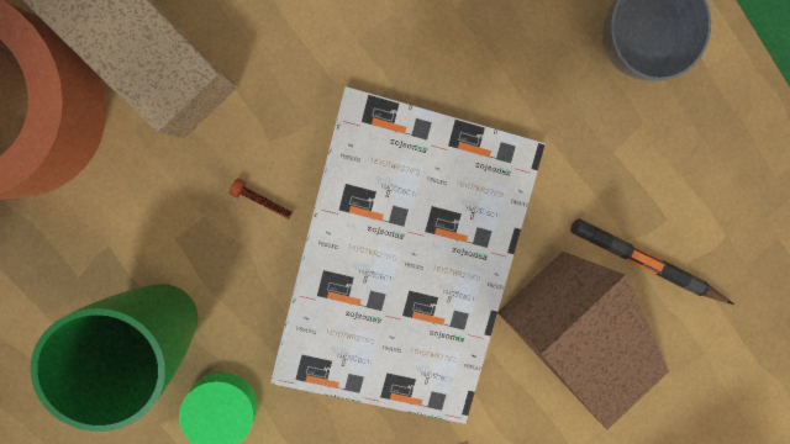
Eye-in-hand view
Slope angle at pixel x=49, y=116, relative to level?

0°.

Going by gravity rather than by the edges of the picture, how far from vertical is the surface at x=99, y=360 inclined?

6°.

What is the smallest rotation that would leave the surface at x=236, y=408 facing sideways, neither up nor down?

90°.

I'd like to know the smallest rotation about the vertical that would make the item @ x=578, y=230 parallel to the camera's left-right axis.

26°.

